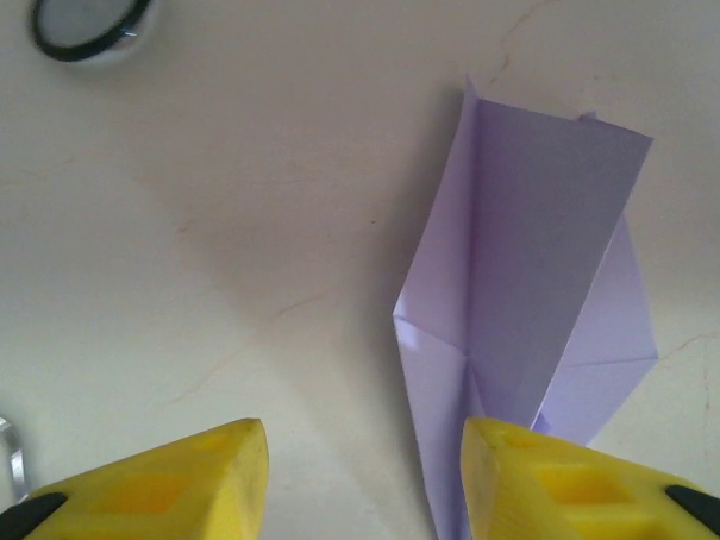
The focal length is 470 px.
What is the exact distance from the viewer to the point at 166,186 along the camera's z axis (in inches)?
6.44

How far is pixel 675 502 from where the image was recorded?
61 mm

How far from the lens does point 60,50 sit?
0.149 m

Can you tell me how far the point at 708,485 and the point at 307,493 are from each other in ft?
0.650

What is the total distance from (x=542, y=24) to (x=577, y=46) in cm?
1.9

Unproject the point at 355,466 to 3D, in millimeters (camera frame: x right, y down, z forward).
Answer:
(-2, 78, 186)

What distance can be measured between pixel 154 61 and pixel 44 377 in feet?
0.378

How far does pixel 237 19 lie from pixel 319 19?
0.030 meters

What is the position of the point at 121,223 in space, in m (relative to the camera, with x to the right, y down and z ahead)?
(-0.083, -0.016, 0.161)

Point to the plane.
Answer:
(534, 257)

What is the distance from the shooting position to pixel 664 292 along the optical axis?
0.217 metres

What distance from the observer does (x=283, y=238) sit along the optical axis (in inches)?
6.87

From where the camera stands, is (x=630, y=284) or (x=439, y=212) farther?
(x=630, y=284)

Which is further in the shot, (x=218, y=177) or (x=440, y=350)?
(x=440, y=350)

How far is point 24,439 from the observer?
0.516 ft

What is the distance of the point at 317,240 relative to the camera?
0.177 meters

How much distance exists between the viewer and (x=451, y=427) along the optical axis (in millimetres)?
195

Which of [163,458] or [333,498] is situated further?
[333,498]
